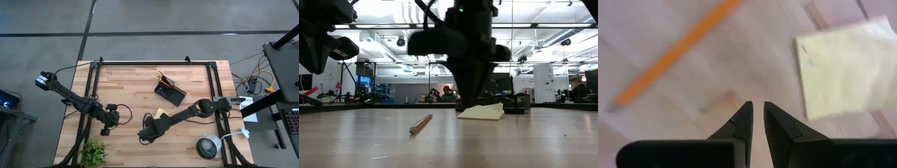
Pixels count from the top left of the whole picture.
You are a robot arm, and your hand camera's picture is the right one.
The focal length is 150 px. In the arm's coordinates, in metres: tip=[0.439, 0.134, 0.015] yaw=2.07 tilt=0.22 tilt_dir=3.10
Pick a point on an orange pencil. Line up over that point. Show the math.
Orange pencil: pixel (678, 45)
Where the gripper would land: (756, 101)
Error right in the picture ≈ -0.062 m
Error up in the picture ≈ 0.045 m
Picture right, in the arm's axes = (cos(yaw), sin(yaw)) = (cos(2.07), sin(2.07)) = (-0.479, 0.878)
Picture up, in the arm's axes = (-sin(yaw), cos(yaw)) = (-0.878, -0.479)
Move = error right × picture right + error up × picture up = -0.062 × (-0.479, 0.878) + 0.045 × (-0.878, -0.479) = (-0.010, -0.076) m
Target = tip + move = (0.439, 0.134) + (-0.010, -0.076) = (0.429, 0.058) m
Distance to move = √((-0.010)² + (-0.076)²) = 0.077 m
Lined up already (within 0.02 m)? 0.077 ≥ 0.02, so no
